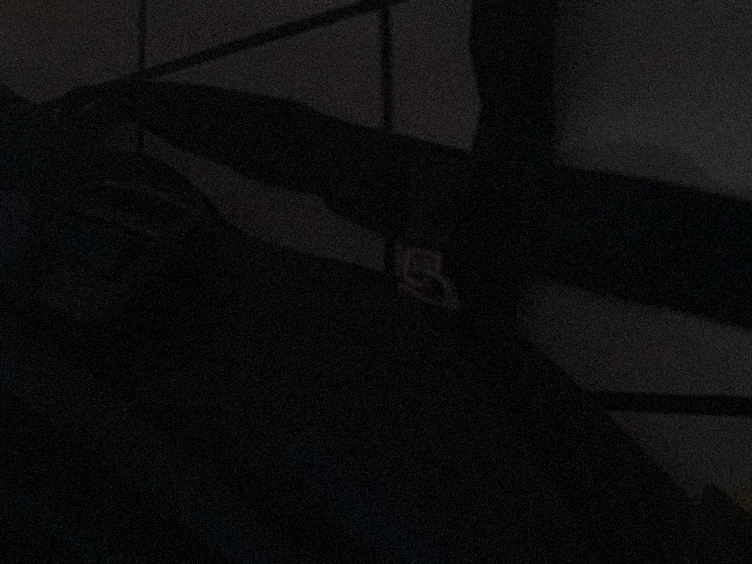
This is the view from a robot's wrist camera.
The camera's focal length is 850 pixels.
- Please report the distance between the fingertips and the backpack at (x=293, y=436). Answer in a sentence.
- The straight-line distance between the gripper tips and the backpack at (x=293, y=436) is 2.5 inches.
